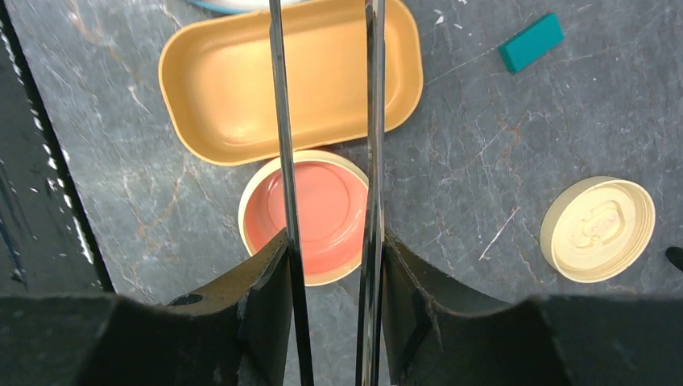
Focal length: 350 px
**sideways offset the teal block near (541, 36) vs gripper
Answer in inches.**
Right 6.9 in

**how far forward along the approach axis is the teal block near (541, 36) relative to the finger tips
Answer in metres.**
Approximately 0.211 m

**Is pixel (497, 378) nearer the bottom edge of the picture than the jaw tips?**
Yes

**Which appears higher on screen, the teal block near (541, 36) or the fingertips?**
The teal block near (541, 36)

